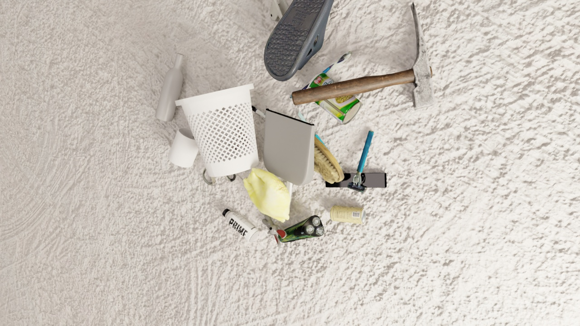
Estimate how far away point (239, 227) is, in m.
1.129
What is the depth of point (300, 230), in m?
1.023
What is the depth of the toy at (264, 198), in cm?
105.5
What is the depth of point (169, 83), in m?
1.178
